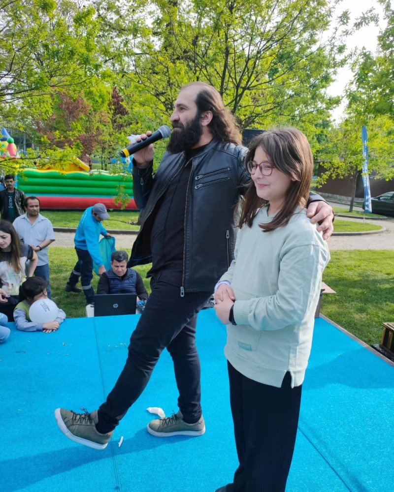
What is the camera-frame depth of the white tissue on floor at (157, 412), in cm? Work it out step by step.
Opposite edges: (146, 408), (165, 417)
True size across the view ≈ 14.9 cm
Size in pixels = sqrt((165 - 146)^2 + (417 - 408)^2) = 21 px
Focal length ≈ 380 px
Distance from the camera = focal length * true size / size in pixels = 380 * 14.9 / 21 = 269.6 cm
